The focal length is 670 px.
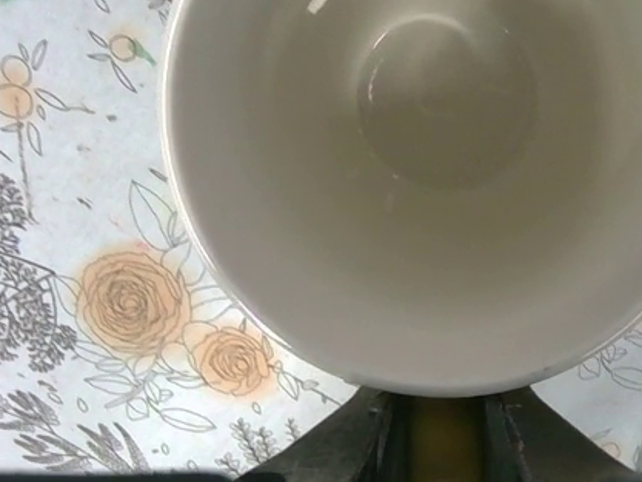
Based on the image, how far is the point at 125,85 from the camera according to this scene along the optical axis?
240 mm

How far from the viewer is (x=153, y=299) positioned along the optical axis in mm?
256

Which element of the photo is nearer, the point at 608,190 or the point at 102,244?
the point at 608,190

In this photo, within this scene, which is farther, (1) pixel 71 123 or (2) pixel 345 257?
(1) pixel 71 123

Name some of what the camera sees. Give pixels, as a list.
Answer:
- yellow cup (447, 128)

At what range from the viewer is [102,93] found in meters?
0.242

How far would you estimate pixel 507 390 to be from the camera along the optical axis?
9.9cm

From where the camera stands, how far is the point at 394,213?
0.129 meters

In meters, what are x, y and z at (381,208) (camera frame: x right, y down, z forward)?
(0.012, -0.006, 0.129)

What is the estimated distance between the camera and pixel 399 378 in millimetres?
99

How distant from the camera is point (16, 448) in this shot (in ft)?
0.912

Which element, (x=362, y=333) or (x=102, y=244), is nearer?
(x=362, y=333)

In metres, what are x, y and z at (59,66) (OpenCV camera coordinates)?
(-0.084, -0.057, 0.242)

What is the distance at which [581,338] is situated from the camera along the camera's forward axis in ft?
0.310

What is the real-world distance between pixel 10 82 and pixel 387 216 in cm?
17.1

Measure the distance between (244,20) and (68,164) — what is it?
0.166 meters

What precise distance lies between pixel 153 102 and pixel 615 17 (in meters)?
0.174

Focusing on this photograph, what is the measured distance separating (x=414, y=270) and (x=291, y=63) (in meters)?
0.041
